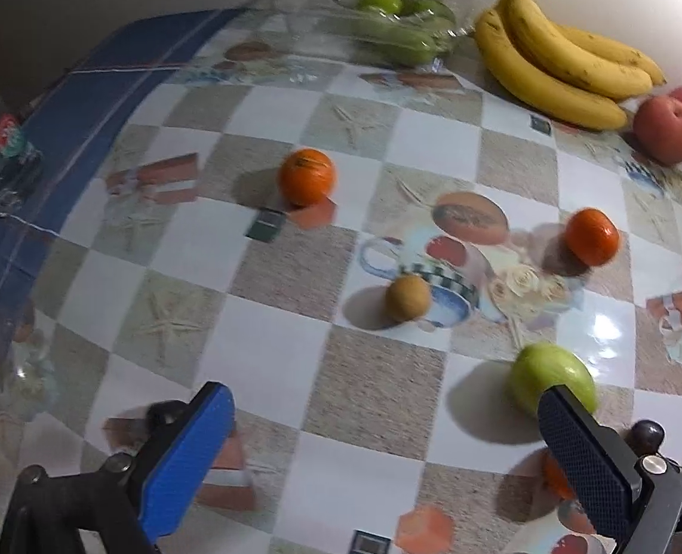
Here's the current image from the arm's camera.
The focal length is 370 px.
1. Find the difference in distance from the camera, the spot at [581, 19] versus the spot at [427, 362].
78 mm
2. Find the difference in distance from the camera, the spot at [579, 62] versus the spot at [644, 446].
87 mm
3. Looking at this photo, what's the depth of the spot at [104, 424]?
180 mm
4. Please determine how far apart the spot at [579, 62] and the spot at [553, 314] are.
225 mm
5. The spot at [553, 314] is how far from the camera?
198 mm
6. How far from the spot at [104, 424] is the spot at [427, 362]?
202 mm
